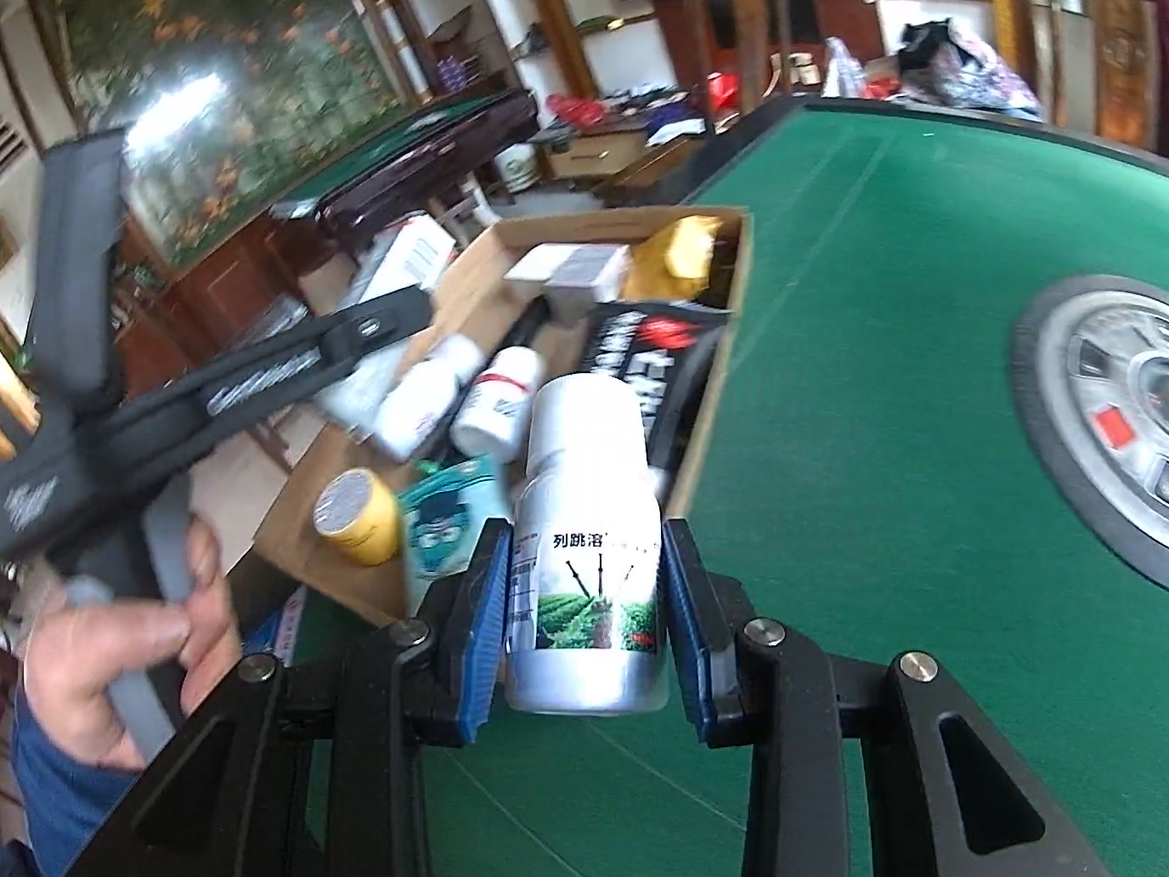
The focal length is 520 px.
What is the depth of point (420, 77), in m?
2.793
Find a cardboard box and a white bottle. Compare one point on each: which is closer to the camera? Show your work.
Cardboard box: pixel (475, 302), depth ≈ 38.0 cm
White bottle: pixel (584, 620), depth ≈ 9.1 cm
Compare the depths: 9.1 < 38.0
Closer to the camera: white bottle
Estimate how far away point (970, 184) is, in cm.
33.8
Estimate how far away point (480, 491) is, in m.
0.226
